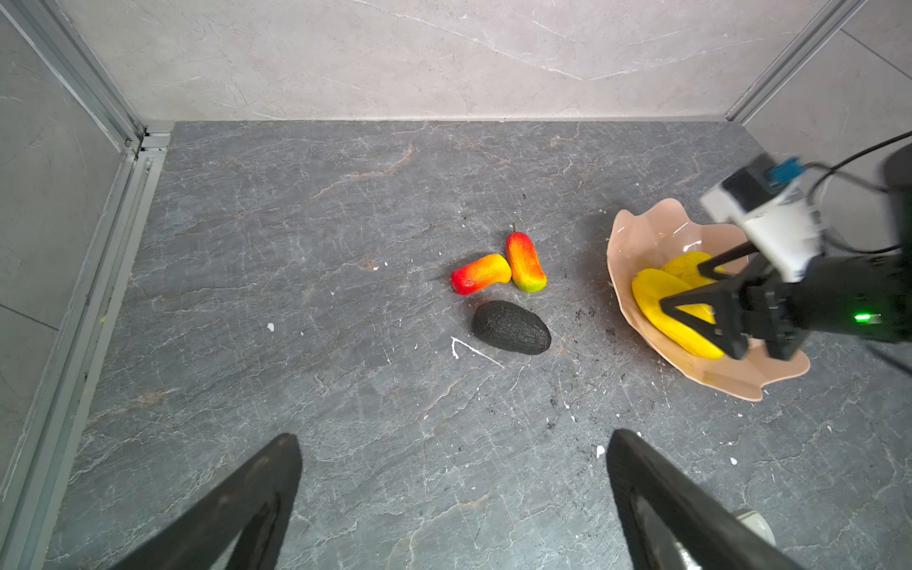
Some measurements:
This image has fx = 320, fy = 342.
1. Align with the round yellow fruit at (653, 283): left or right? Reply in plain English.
Right, I think.
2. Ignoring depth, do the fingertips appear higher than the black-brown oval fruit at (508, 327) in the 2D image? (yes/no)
No.
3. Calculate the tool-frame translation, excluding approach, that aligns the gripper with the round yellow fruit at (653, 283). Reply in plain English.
Aligning the claw with the round yellow fruit at (653, 283) in the gripper frame takes 248 millimeters to the right and 98 millimeters down.
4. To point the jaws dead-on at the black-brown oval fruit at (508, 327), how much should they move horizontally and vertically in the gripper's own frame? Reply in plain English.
It's 61 millimeters to the right and 118 millimeters down.
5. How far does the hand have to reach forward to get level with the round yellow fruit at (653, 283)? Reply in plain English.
About 282 millimeters.
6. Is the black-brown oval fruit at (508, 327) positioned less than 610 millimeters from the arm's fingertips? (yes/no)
yes
